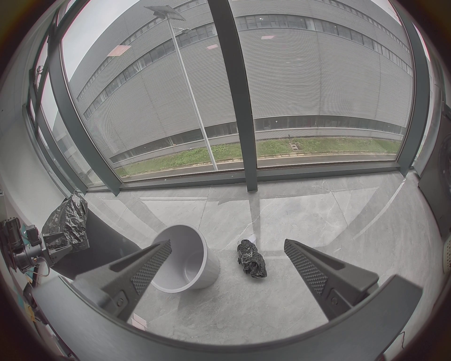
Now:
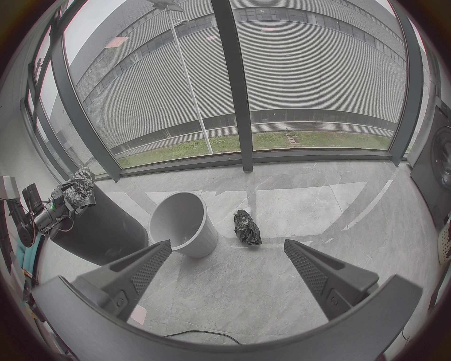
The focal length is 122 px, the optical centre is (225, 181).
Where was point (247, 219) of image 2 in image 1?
[251, 251]
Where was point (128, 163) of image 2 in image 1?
[128, 177]
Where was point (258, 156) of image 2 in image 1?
[262, 174]
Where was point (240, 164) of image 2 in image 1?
[243, 182]
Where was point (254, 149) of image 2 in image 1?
[258, 163]
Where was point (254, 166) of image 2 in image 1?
[259, 185]
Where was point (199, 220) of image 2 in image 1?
[199, 249]
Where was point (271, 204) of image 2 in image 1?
[277, 230]
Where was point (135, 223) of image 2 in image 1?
[133, 248]
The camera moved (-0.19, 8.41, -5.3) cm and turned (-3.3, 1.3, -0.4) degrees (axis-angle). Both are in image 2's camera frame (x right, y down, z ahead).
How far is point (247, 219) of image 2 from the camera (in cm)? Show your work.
In image 1: (251, 251)
Lens distortion: too large to triangulate
Depth by eye ~ 50.4 cm
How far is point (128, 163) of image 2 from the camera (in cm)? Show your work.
In image 1: (128, 177)
Lens distortion: too large to triangulate
Depth by eye ~ 112.0 cm
